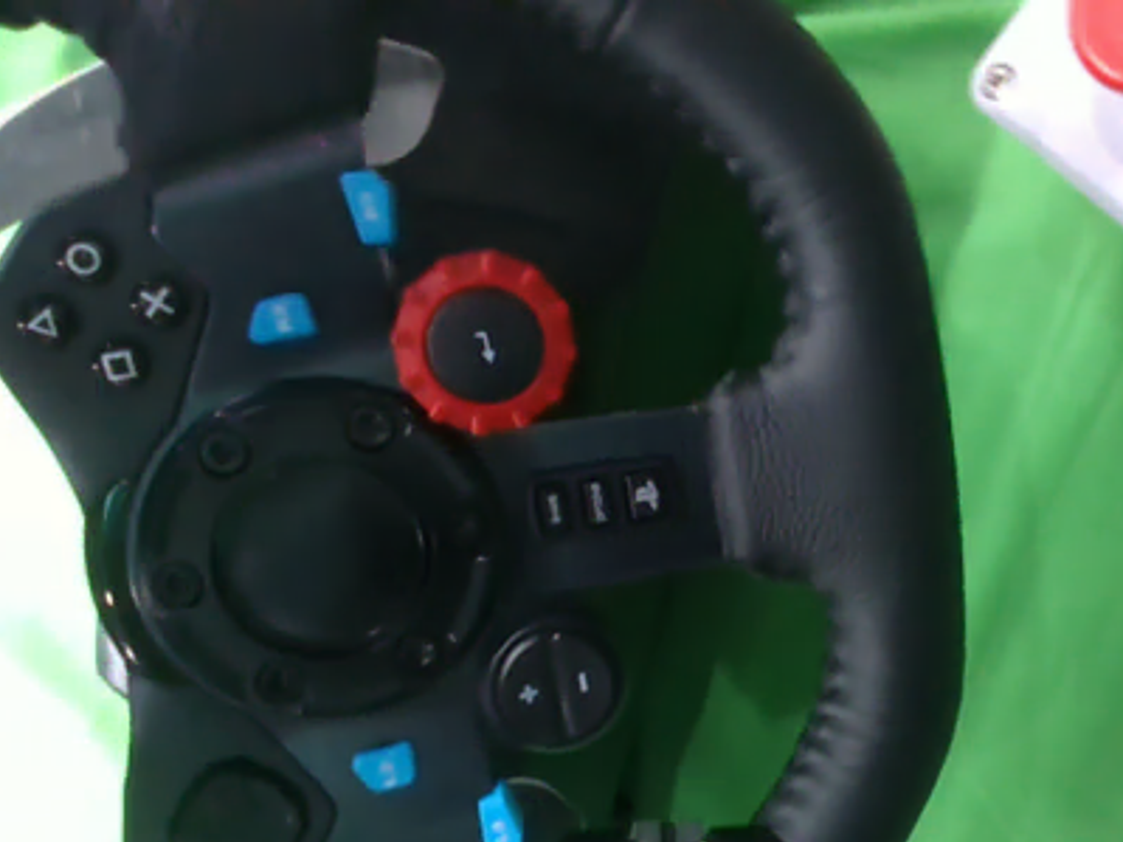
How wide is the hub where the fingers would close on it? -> roughly 7.1 cm
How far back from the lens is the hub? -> roughly 25.4 cm
